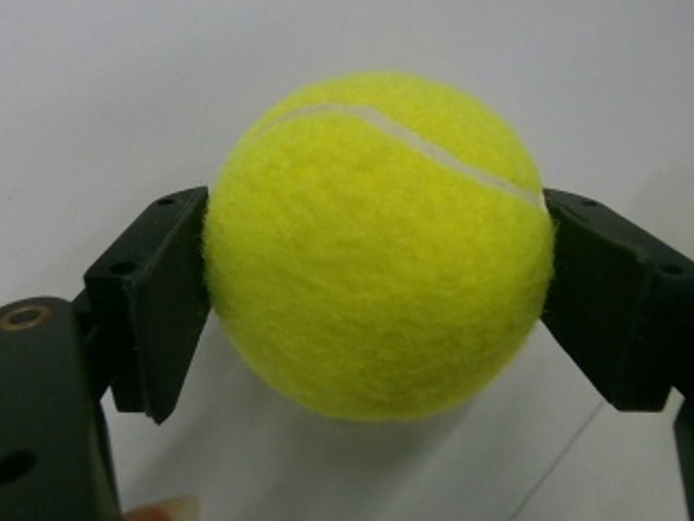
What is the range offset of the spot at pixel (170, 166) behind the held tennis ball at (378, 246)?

5.7 centimeters

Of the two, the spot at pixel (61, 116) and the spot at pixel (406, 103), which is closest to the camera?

the spot at pixel (406, 103)

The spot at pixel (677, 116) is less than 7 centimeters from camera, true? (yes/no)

no

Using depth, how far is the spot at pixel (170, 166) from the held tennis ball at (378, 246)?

8.3 centimeters

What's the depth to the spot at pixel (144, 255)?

7.9 centimeters

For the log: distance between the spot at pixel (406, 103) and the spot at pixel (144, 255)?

5.2 centimeters

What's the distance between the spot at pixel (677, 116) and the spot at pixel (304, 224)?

15.1 centimeters

